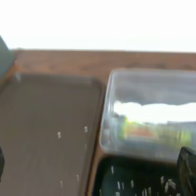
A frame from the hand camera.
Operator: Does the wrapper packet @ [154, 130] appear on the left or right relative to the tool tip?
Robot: Right
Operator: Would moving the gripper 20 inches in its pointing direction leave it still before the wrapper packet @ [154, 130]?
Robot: No
